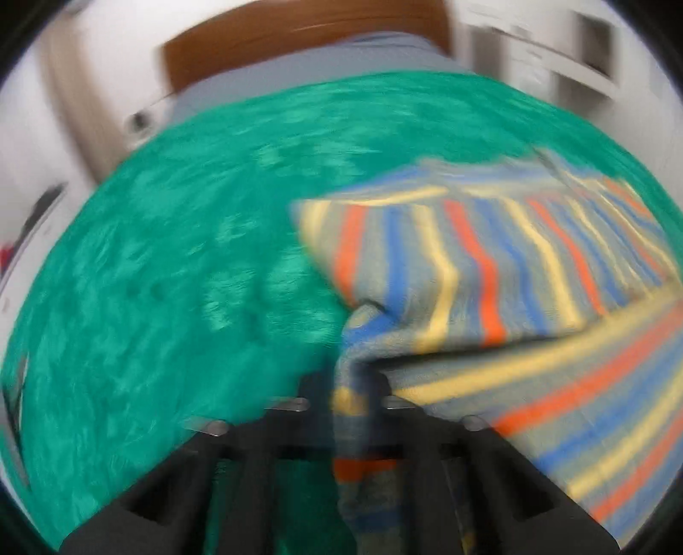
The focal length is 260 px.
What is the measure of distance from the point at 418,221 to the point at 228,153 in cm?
31.7

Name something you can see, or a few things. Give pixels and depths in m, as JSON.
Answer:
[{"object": "green bedspread", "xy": [192, 256], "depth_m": 0.191}]

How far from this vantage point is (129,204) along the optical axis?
31.5 cm

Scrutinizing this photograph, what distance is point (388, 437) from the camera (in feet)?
0.237

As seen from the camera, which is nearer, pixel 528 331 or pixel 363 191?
pixel 528 331

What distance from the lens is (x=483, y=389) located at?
0.093 m

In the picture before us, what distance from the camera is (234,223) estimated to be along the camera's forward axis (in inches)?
8.21

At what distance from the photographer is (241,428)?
0.070 metres

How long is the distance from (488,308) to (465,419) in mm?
60

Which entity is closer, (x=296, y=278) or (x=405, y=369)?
(x=405, y=369)

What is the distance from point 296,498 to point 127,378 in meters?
0.140

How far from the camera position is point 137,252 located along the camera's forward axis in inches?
8.53

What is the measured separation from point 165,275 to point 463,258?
0.218m

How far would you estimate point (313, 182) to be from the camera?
0.229 metres

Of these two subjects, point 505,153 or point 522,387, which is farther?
point 505,153

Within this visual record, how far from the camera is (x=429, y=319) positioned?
114 mm

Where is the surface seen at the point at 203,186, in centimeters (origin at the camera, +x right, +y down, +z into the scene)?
(-16.5, -11.7, 27.6)

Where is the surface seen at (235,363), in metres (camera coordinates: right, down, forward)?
(-0.056, 0.045, 0.129)
